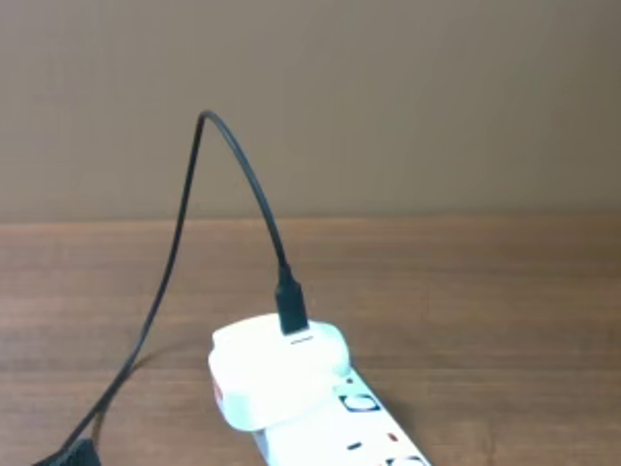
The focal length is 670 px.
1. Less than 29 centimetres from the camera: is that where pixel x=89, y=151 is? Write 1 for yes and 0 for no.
0
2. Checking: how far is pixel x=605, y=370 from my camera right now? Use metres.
0.398 metres
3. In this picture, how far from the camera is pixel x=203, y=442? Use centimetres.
37.8 centimetres
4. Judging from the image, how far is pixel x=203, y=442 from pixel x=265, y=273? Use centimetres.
19.1 centimetres
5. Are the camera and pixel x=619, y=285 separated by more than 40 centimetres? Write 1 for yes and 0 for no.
1
